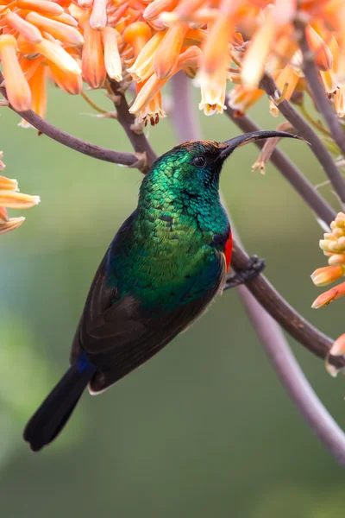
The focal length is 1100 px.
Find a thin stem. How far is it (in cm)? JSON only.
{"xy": [288, 170], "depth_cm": 31.7}
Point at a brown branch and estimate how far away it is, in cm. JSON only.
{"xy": [272, 296], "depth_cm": 30.1}
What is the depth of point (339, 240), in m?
0.269
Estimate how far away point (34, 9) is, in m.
0.273
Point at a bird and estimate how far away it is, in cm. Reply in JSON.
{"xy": [153, 276], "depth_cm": 36.6}
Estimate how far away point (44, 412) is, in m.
0.371
